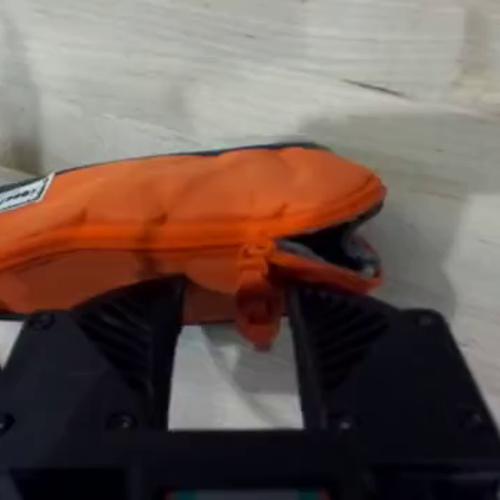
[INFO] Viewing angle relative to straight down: 12 deg
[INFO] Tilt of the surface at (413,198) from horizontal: 0 deg
